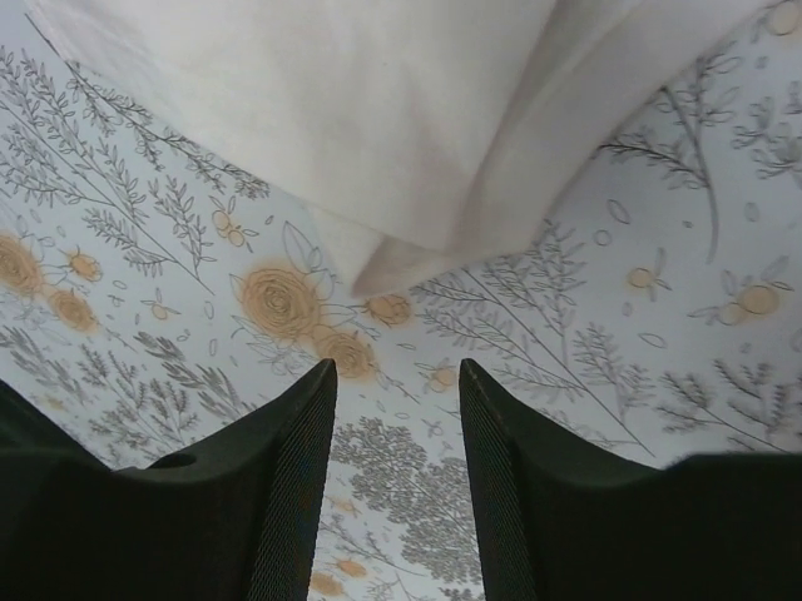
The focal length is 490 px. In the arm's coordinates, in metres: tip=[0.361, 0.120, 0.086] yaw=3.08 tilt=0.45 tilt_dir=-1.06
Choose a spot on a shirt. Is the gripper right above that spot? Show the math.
Shirt: at (390, 268)
Where the gripper would land: (439, 278)
Gap right in the picture: about -0.022 m
Gap up in the picture: about 0.002 m
Picture right, in the arm's axes = (cos(yaw), sin(yaw)) = (cos(3.08), sin(3.08)) = (-0.998, 0.062)
Picture up, in the arm's axes = (-sin(yaw), cos(yaw)) = (-0.062, -0.998)
Move = gap right * picture right + gap up * picture up = -0.022 * (-0.998, 0.062) + 0.002 * (-0.062, -0.998) = (0.022, -0.003) m
Goal = tip + move = (0.361, 0.120) + (0.022, -0.003) = (0.383, 0.117) m
Distance to move = sqrt(0.022^2 + (-0.003)^2) = 0.022 m
Lined up (within 0.02 m)? 0.022 >= 0.02, so no
